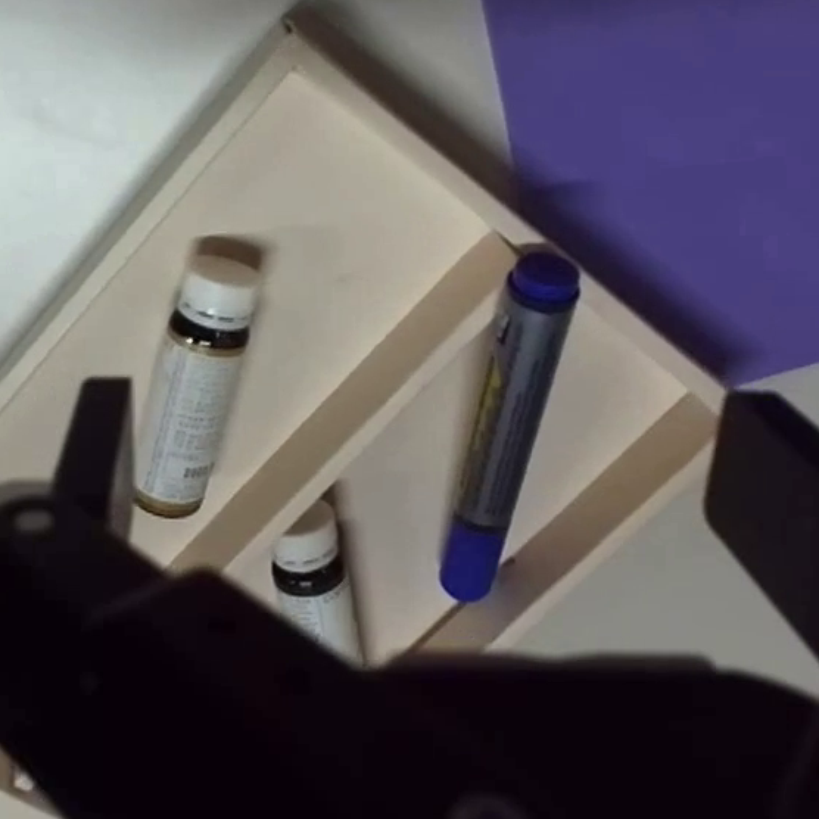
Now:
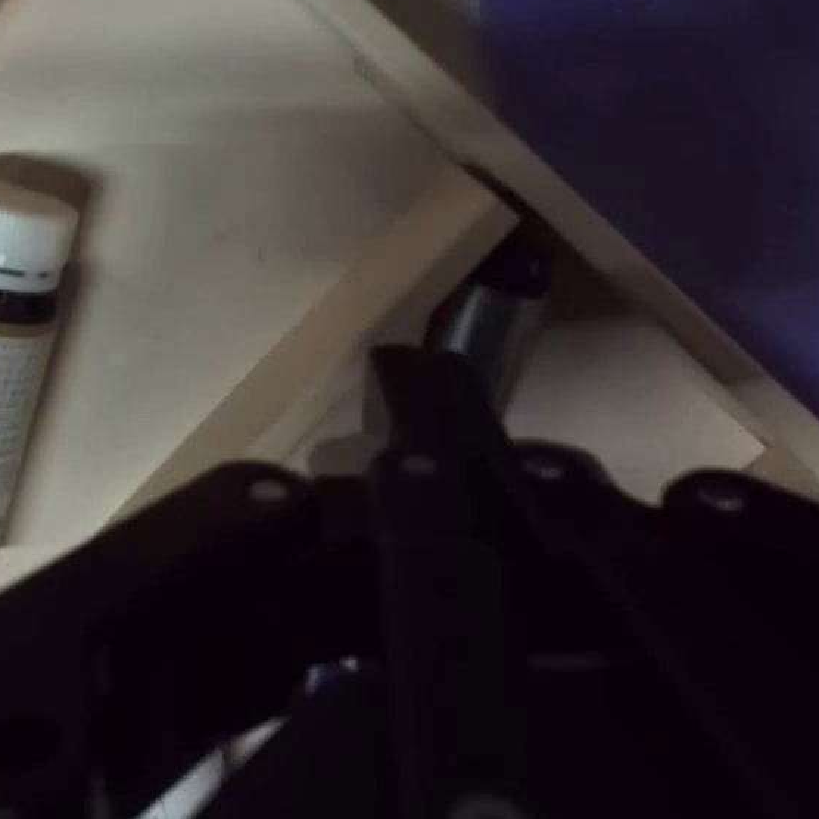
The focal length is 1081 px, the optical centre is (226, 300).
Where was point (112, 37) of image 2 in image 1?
[275, 165]
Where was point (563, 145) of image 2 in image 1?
[558, 214]
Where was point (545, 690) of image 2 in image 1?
on the gripper
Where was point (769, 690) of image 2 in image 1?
on the gripper
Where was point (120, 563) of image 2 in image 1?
on the gripper
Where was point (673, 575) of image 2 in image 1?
on the gripper
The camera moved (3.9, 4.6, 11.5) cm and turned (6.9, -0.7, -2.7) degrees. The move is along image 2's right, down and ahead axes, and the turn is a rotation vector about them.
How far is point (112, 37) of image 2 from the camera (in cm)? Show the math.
Match in image 1: (275, 165)
Lens distortion: small
Without the rotation = (275, 165) rotated by (-6.9, 0.7, 2.7) degrees = (291, 299)
Parallax in y = 299 - 37 = 262 px
Pixels from centre = 299 - 300 = -1 px
Depth = (focal length * move down - pixels from centre * move ahead) / parallax = (1081 * 4.6 - (-1) * 11.5) / 262 = (4972.6 - (-11.5)) / 262 = 4984.1 / 262 = 19.0 cm
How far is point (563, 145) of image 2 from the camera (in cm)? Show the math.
Match in image 1: (558, 214)
Lens distortion: small
Without the rotation = (558, 214) rotated by (-6.9, 0.7, 2.7) degrees = (573, 360)
Parallax in y = 360 - 145 = 215 px
Pixels from centre = 360 - 300 = 60 px
Depth = (focal length * move down - pixels from centre * move ahead) / parallax = (1081 * 4.6 - 60 * 11.5) / 215 = (4972.6 - 690) / 215 = 4282.6 / 215 = 19.9 cm
